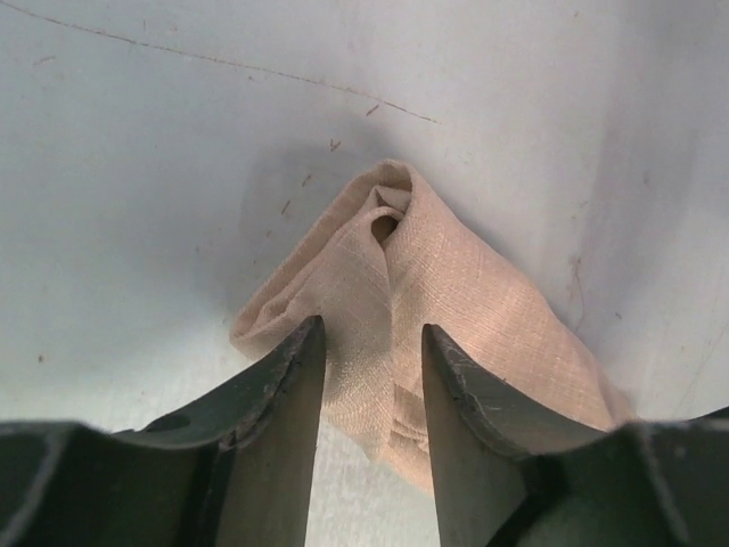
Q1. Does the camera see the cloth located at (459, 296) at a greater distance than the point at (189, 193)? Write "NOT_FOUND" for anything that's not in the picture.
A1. yes

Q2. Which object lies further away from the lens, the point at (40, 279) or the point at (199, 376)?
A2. the point at (199, 376)

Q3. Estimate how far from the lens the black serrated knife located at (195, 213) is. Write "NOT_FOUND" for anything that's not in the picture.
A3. NOT_FOUND

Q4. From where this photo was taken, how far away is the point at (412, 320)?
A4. approximately 166 mm

